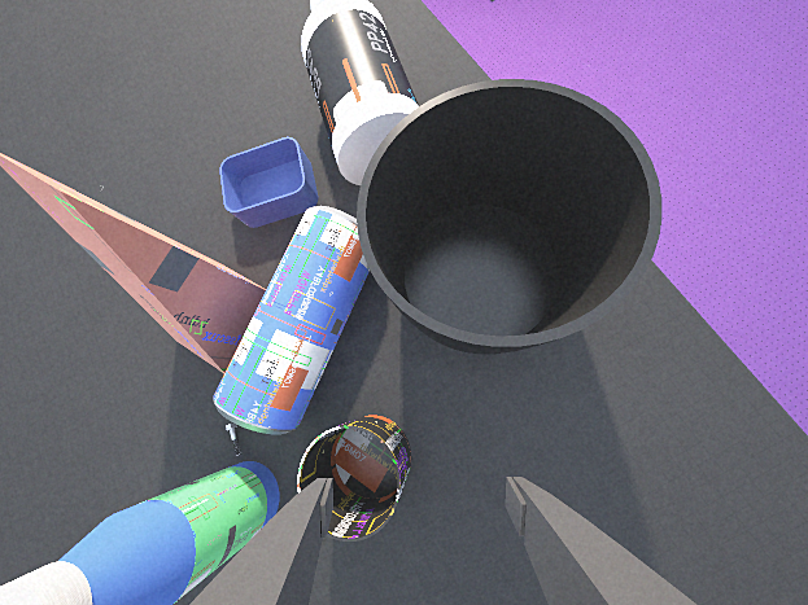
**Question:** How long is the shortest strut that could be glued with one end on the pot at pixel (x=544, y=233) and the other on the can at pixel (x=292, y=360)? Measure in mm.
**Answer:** 11

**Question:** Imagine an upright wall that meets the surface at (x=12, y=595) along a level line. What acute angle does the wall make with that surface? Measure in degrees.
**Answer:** 90

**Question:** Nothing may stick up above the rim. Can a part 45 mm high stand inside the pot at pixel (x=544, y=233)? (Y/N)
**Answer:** Y.

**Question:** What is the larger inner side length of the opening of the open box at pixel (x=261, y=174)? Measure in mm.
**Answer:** 61

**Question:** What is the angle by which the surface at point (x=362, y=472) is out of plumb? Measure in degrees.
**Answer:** 90

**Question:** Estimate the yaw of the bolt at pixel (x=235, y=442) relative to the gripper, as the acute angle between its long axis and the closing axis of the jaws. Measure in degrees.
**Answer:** 66

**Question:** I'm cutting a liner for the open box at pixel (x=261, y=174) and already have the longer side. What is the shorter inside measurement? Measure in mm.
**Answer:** 46

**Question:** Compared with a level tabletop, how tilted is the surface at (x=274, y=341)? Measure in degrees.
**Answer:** 9

